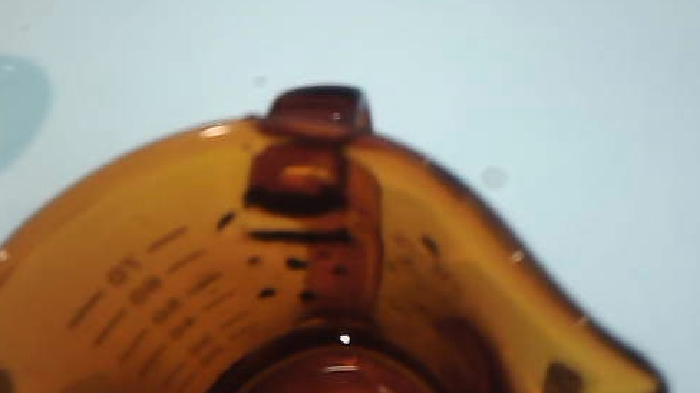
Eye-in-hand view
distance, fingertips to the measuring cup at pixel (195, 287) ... 2 centimeters
